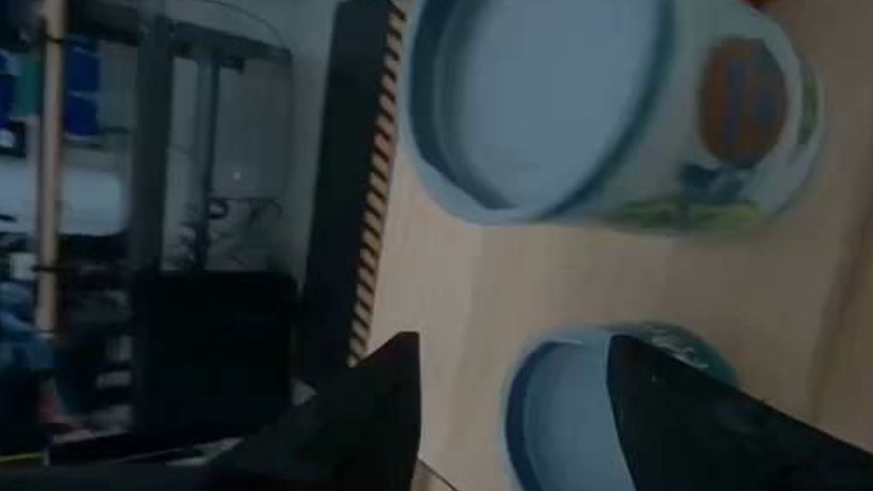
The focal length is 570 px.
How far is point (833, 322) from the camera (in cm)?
14.0
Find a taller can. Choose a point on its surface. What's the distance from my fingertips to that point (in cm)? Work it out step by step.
Where the fingertips would meet: pixel (527, 367), depth ≈ 11.0 cm
Taller can: pixel (592, 91), depth ≈ 9.1 cm
Forward = object depth - fingertip depth = 9.1 - 11.0 = -1.9 cm
Right of the fingertips ≈ 0.9 cm
Down from the fingertips ≈ -4.8 cm
Distance = √(forward² + right² + down²) = √((-1.9)² + 0.9² + (-4.8)²) = 5.2 cm
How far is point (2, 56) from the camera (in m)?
2.06
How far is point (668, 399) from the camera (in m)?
0.08
